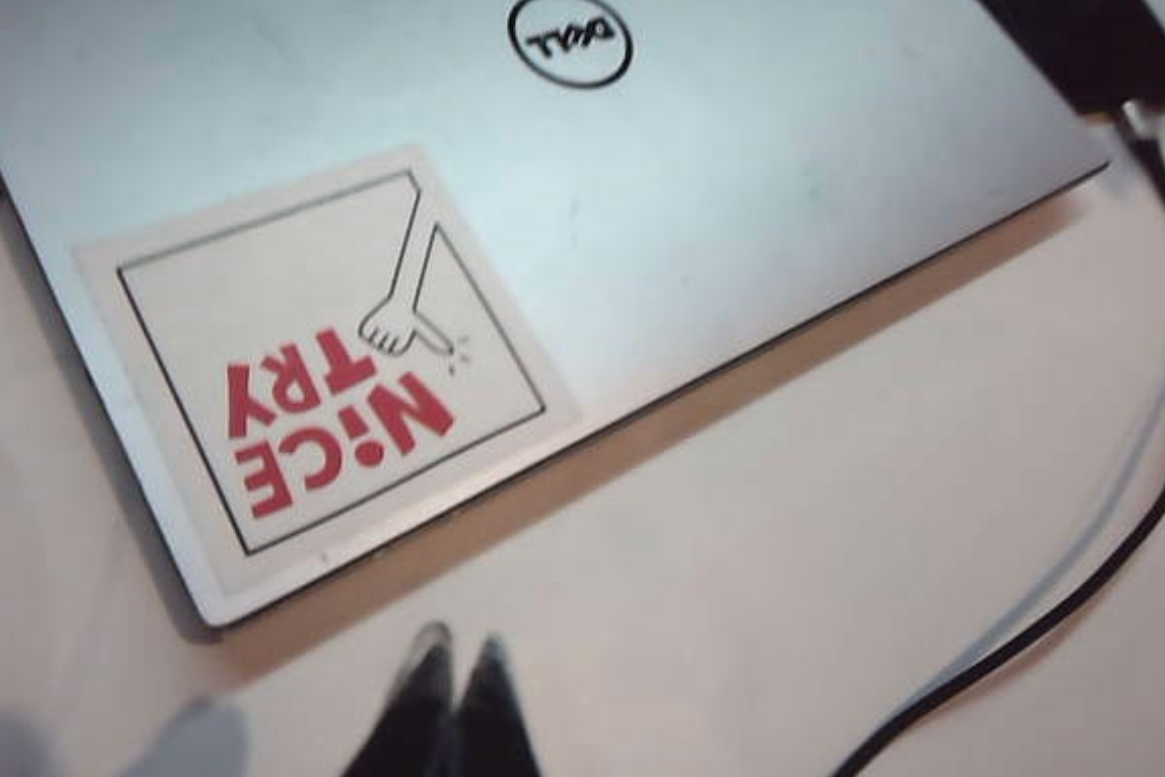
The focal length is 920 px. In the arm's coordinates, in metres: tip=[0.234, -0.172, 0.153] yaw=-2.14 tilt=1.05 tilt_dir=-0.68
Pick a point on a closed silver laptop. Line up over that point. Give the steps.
Closed silver laptop: pixel (494, 124)
Where the gripper would land: (396, 764)
Gap right in the image ≈ 0.010 m
Gap up in the image ≈ 0.166 m
Image right, in the arm's axes = (cos(yaw), sin(yaw)) = (cos(-2.14), sin(-2.14)) = (-0.539, -0.842)
Image up, in the arm's axes = (-sin(yaw), cos(yaw)) = (0.842, -0.539)
Move = gap right · image right + gap up · image up = 0.010 · (-0.539, -0.842) + 0.166 · (0.842, -0.539) = (0.134, -0.098) m
Target = tip + move = (0.234, -0.172) + (0.134, -0.098) = (0.368, -0.270) m
Length of the move = √(0.134² + (-0.098)²) = 0.166 m
Lined up already (within 0.02 m)? 0.166 ≥ 0.02, so no
